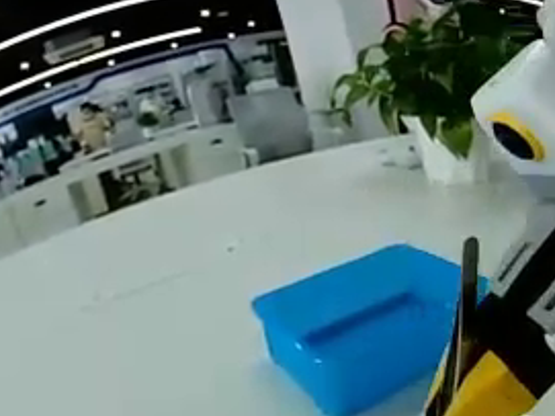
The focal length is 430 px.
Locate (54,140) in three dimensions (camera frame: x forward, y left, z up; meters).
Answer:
(4.637, 2.549, 0.949)

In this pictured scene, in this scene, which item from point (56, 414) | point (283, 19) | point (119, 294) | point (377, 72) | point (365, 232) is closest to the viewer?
point (56, 414)

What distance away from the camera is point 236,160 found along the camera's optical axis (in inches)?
106.43

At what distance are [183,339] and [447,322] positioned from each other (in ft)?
0.840

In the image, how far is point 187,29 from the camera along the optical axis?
5.441 m

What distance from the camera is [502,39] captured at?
0.652 m

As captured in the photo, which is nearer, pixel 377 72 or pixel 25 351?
pixel 25 351

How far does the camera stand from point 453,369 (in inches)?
7.27

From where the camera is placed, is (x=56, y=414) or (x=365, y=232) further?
(x=365, y=232)

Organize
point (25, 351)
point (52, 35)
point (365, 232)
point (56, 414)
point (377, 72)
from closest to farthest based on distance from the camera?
point (56, 414) → point (25, 351) → point (365, 232) → point (377, 72) → point (52, 35)

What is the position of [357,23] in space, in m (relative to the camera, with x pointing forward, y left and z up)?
(2.797, -0.577, 1.310)

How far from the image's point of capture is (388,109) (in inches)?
31.03

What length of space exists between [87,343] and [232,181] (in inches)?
27.14

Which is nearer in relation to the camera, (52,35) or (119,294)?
(119,294)

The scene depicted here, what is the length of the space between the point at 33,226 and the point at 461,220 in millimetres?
2409

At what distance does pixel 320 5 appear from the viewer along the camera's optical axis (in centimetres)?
292.3

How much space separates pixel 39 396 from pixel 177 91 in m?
5.594

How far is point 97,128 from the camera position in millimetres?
4849

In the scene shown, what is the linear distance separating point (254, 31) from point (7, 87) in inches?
134.57

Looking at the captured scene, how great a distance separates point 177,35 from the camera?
542.5 cm

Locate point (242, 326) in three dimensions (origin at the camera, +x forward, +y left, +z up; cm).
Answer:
(41.6, 3.4, -11.8)

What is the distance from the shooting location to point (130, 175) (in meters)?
4.574

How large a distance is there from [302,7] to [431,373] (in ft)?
10.807
